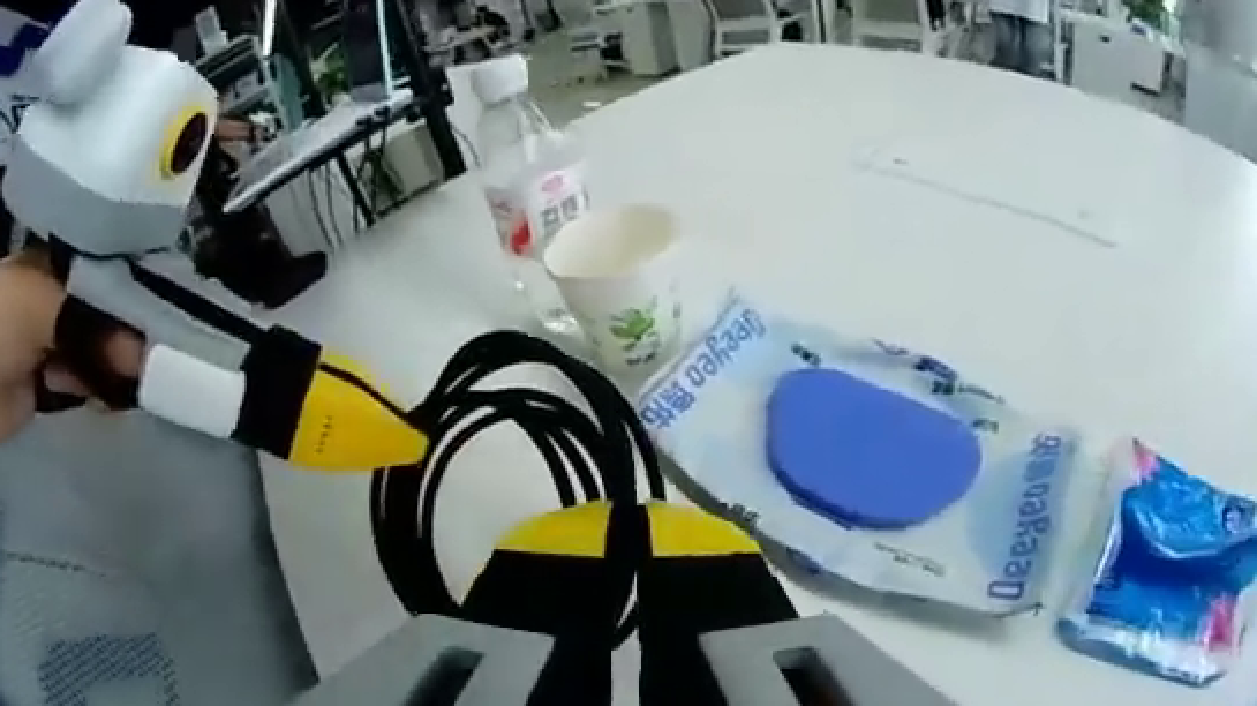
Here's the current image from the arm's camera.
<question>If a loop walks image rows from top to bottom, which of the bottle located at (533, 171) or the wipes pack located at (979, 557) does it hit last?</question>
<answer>the wipes pack</answer>
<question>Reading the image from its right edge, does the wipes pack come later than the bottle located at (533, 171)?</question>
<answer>no</answer>
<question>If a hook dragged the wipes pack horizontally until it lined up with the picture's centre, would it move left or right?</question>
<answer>left</answer>
